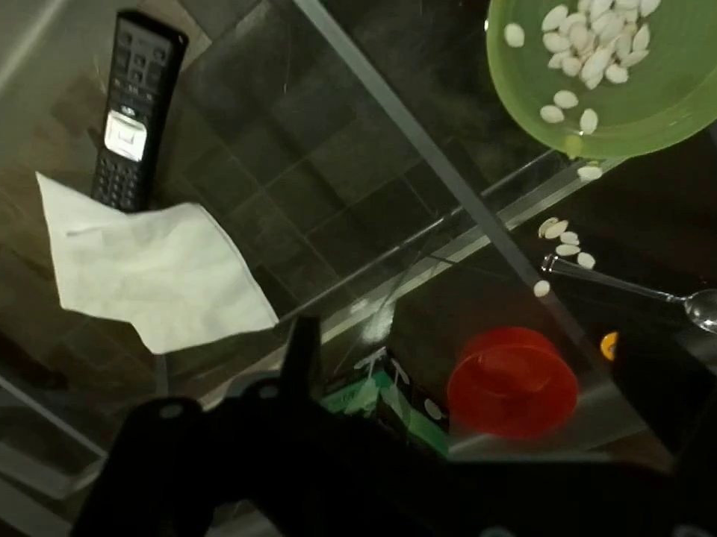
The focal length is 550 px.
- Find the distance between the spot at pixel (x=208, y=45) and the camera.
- 45.3 centimeters
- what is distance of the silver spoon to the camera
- 49.2 centimeters
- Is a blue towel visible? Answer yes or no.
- no
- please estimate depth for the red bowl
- 56.1 centimeters
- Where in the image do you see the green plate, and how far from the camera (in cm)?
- (x=715, y=67), 36.9 centimeters
